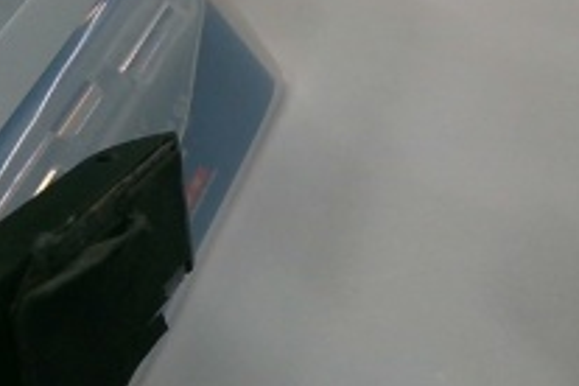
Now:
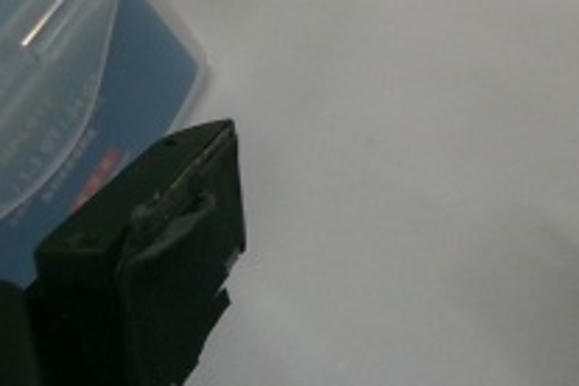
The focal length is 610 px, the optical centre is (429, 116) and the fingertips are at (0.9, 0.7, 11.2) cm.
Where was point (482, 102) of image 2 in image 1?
[556, 106]
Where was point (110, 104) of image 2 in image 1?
[198, 125]
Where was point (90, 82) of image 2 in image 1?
[181, 104]
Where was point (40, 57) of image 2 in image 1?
[136, 81]
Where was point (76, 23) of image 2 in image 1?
[167, 47]
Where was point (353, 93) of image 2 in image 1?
[425, 103]
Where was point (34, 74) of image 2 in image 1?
[132, 98]
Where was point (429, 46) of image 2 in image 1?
[500, 51]
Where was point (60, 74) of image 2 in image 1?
[154, 97]
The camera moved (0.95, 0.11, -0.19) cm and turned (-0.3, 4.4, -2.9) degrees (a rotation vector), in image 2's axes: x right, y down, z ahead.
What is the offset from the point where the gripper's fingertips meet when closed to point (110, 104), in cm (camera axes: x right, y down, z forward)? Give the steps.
In image 1: (198, 125)
Lens distortion: small
Corrected for the turn = (198, 125) rotated by (0.3, -4.4, 2.9) degrees = (143, 109)
Disparity in x = 143 - 110 = 33 px
Pixels from centre = 143 - 429 = -286 px
Depth = (focal length * move right - pixels from centre * move ahead) / disparity = (610 * 0.95 - (-286) * (-0.19)) / 33 = (579.5 - 54.34) / 33 = 525.16 / 33 = 15.9 cm
Right of the camera = (x - centre x) * depth / focal length = (110 - 429) * 15.9 / 610 = -8.3 cm
Down from the camera = (y - centre y) * depth / focal length = (104 - 116) * 15.9 / 610 = -0.3 cm
Offset = (right, down, depth) - fingertips = (-8.3, -0.3, 15.9) - (0.9, 0.7, 11.2) = (-9.2, -1.0, 4.7) cm
Between the fingers? no
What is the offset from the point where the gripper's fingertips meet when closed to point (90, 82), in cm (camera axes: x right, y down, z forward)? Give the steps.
In image 1: (181, 104)
Lens distortion: small
Corrected for the turn = (181, 104) rotated by (0.3, -4.4, 2.9) degrees = (126, 86)
Disparity in x = 126 - 90 = 36 px
Pixels from centre = 126 - 429 = -303 px
Depth = (focal length * move right - pixels from centre * move ahead) / disparity = (610 * 0.95 - (-303) * (-0.19)) / 36 = (579.5 - 57.57) / 36 = 521.93 / 36 = 14.5 cm
Right of the camera = (x - centre x) * depth / focal length = (90 - 429) * 14.5 / 610 = -8.1 cm
Down from the camera = (y - centre y) * depth / focal length = (82 - 116) * 14.5 / 610 = -0.8 cm
Offset = (right, down, depth) - fingertips = (-8.1, -0.8, 14.5) - (0.9, 0.7, 11.2) = (-9.0, -1.5, 3.3) cm
Between the fingers? no
